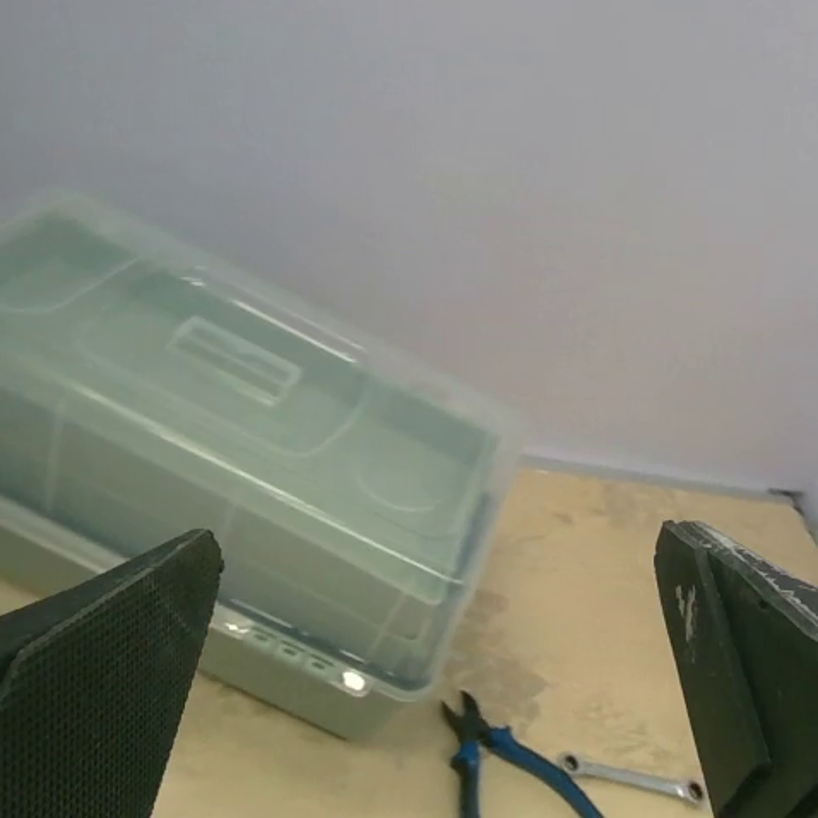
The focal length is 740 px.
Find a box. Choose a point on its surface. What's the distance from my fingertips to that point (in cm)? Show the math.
Where the fingertips would meet: pixel (447, 534), depth: about 14.8 cm
Box: pixel (110, 380), depth: about 42.3 cm
Forward = object depth - fingertip depth = 42.3 - 14.8 = 27.5 cm
Right of the fingertips: about -21.0 cm
Down from the fingertips: about -4.3 cm
Distance = sqrt(forward^2 + right^2 + down^2) = sqrt(27.5^2 + (-21.0)^2 + (-4.3)^2) = 34.9 cm
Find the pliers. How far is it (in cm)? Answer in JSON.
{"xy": [478, 736], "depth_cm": 57.7}
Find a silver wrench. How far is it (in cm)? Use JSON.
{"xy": [649, 782], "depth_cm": 61.9}
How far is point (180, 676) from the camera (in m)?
0.13
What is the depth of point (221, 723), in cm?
51.5
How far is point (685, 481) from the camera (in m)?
0.97
